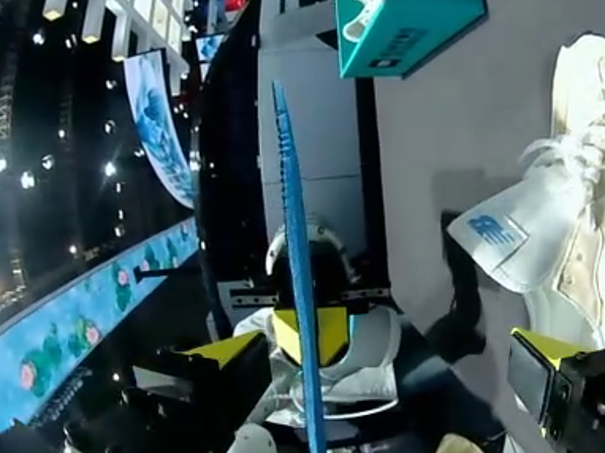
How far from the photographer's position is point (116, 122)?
562.0 cm

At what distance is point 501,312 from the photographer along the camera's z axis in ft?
1.296

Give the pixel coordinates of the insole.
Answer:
(295, 233)

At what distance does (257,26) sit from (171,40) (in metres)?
4.739

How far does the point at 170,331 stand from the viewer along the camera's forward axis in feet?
20.082

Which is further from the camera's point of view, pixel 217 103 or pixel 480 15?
pixel 217 103

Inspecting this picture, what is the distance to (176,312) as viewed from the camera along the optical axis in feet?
19.847

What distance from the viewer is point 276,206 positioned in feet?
8.611

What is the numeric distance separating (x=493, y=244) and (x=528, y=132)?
229mm

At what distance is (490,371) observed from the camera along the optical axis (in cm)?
43.4

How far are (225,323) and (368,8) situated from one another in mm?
2785

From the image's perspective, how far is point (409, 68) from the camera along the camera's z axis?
2.002 feet

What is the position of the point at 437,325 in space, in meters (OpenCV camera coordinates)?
(0.279, 0.215, 0.652)

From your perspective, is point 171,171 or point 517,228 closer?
point 517,228

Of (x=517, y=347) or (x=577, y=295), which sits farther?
(x=577, y=295)

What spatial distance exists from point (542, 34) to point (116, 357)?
7.390m

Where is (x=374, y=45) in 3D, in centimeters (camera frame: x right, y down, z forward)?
(10.0, -28.7, 46.9)

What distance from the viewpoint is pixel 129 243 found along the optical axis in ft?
19.282
